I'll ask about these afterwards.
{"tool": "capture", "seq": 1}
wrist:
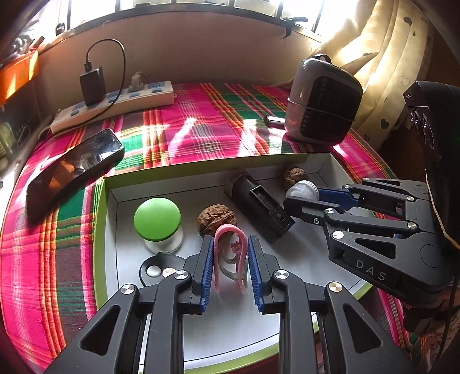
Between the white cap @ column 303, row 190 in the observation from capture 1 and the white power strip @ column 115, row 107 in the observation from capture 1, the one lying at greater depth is the white power strip.
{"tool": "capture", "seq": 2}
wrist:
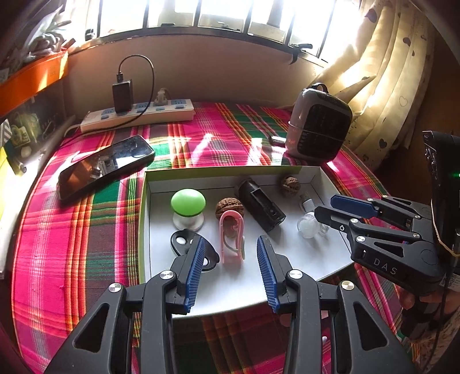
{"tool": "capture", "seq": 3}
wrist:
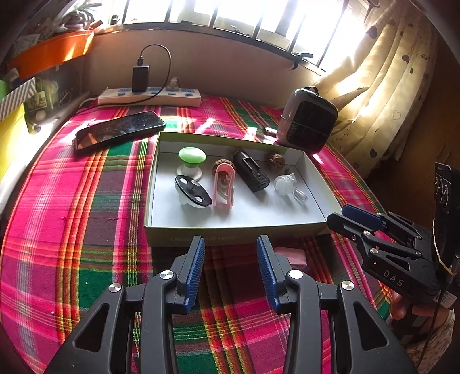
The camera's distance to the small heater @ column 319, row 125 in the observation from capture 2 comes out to 25.4 centimetres.
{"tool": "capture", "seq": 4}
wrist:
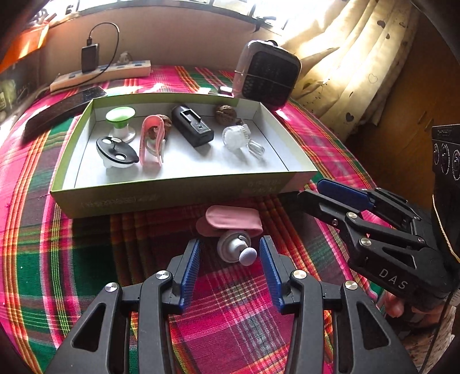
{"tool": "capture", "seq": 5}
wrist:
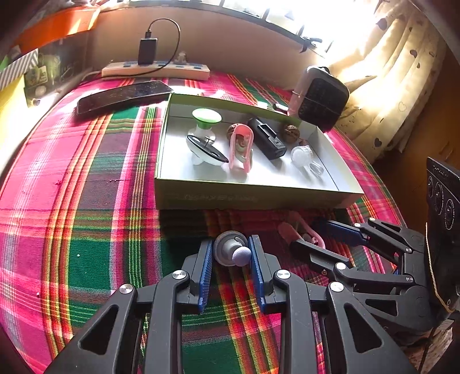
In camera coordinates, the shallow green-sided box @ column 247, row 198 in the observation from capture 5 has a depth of 13.9 centimetres.
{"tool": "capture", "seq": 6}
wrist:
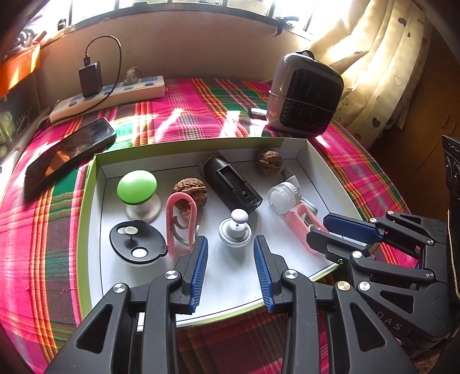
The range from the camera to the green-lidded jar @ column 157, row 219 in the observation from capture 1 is 11.1 centimetres.
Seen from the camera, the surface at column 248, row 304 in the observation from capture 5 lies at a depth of 11.0 centimetres.
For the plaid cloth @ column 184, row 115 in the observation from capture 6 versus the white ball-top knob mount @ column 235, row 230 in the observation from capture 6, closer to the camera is the white ball-top knob mount.
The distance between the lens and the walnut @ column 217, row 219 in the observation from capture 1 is 12.7 centimetres.
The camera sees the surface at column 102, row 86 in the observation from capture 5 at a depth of 23.5 centimetres.
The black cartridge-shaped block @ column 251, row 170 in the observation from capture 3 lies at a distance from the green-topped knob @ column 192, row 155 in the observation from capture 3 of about 8.0 centimetres.
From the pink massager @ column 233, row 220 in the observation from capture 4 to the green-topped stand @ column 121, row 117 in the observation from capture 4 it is 14.7 centimetres.
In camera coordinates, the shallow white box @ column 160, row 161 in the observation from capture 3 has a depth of 22.5 centimetres.
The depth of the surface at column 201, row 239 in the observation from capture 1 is 13.9 centimetres.
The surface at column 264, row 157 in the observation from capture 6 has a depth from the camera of 18.1 centimetres.
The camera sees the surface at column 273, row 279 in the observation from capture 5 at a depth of 7.6 centimetres.
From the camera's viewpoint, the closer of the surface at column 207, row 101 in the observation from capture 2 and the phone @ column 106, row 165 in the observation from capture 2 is the phone @ column 106, row 165 in the observation from capture 2.
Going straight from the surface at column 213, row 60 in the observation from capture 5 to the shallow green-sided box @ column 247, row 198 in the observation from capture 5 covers 51.1 centimetres.
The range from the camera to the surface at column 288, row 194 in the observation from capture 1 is 15.0 centimetres.
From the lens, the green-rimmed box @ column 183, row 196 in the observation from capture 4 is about 12.9 centimetres away.
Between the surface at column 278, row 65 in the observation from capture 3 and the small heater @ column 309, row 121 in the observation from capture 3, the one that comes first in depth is the small heater @ column 309, row 121 in the observation from capture 3.
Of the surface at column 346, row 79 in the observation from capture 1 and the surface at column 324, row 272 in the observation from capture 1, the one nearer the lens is the surface at column 324, row 272 in the observation from capture 1.
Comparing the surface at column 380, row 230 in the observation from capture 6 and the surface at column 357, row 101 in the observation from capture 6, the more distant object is the surface at column 357, row 101 in the observation from capture 6.
